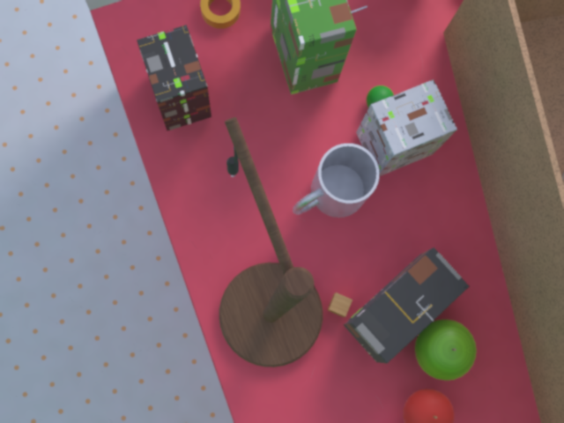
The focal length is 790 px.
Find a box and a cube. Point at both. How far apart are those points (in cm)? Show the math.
Box: pixel (406, 306), depth ≈ 91.3 cm
Cube: pixel (339, 305), depth ≈ 96.3 cm
Difference across the image ≈ 7.4 cm
Depth difference = 96.3 - 91.3 = 5.0 cm
Total distance = √(difference across the image² + depth difference²) = √(7.4² + 5.0²) = 8.9 cm
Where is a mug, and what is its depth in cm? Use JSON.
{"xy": [343, 181], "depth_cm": 100.8}
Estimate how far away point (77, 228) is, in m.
1.656
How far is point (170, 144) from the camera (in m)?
1.009
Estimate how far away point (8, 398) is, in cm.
159.1
